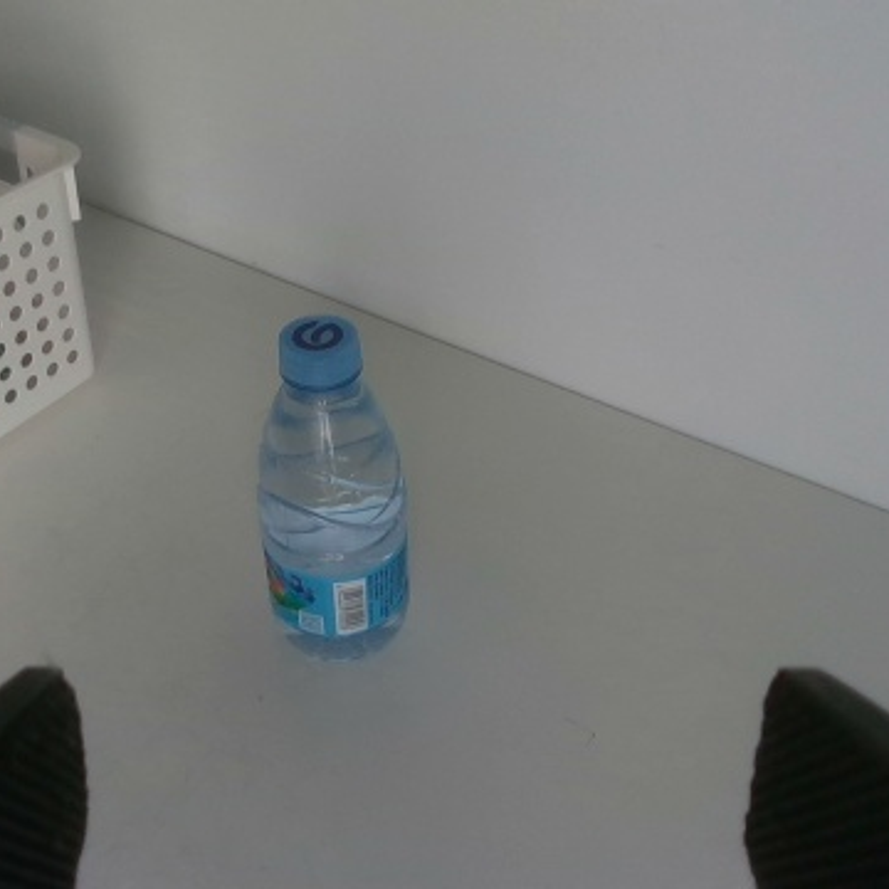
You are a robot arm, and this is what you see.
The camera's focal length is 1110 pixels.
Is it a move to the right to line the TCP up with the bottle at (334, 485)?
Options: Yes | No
No
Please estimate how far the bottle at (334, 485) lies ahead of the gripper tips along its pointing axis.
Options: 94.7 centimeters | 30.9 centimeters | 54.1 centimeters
30.9 centimeters
